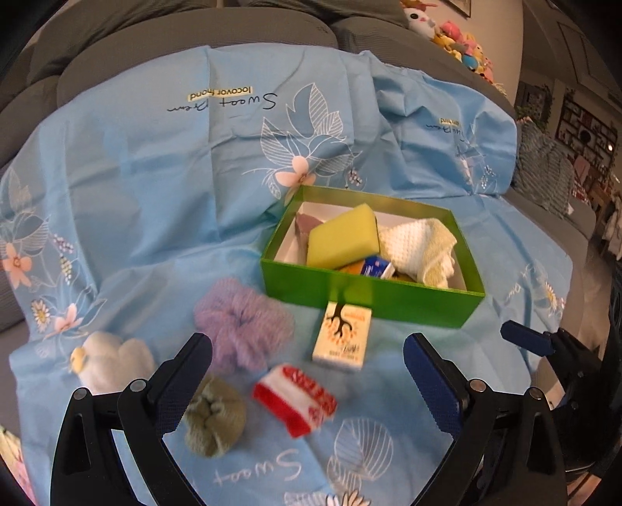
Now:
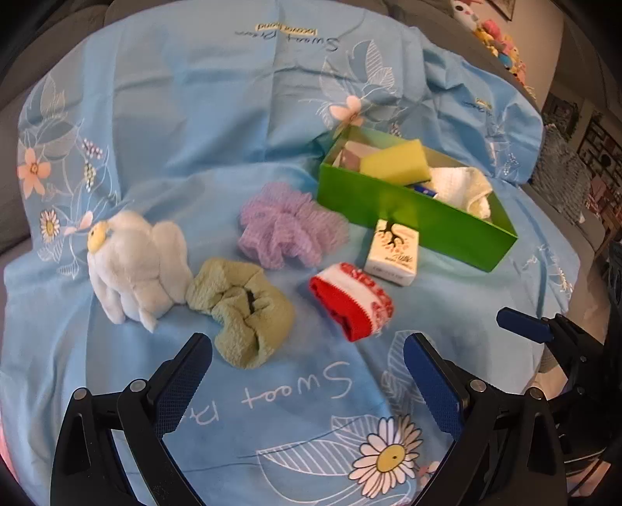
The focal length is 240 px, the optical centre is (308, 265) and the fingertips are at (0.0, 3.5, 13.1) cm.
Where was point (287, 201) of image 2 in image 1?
[233, 301]
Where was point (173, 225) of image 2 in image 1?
[136, 342]
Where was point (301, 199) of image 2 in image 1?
[247, 296]
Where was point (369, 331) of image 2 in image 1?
[309, 431]
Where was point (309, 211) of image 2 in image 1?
[253, 311]
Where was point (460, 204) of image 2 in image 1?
[417, 269]
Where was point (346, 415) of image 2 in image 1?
[297, 492]
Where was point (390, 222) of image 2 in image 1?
[340, 304]
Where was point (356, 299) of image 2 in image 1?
[293, 406]
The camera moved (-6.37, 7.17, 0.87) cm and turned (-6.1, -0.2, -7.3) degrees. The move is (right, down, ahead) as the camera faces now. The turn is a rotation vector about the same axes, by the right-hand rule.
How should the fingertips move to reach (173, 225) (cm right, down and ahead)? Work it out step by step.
Match in image 1: (136, 342)
Lens distortion: too large to triangulate
Depth ≈ 19.3 cm
Right of the camera ≈ -12.4 cm
Down from the camera ≈ -3.7 cm
From the fingertips = (right, down, depth) - fingertips = (-12.4, -3.7, 19.3) - (0.0, 3.5, 13.1) = (-12.4, -7.2, 6.2) cm
Would closing now pinch that exact spot? no
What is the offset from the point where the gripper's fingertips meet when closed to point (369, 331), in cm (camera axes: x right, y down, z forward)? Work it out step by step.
Match in image 1: (309, 431)
Lens distortion: too large to triangulate
Depth ≈ 17.9 cm
Right of the camera ≈ 4.8 cm
Down from the camera ≈ 5.2 cm
From the fingertips = (right, down, depth) - fingertips = (4.8, 5.2, 17.9) - (0.0, 3.5, 13.1) = (4.8, 1.7, 4.8) cm
Would closing now pinch that exact spot? no
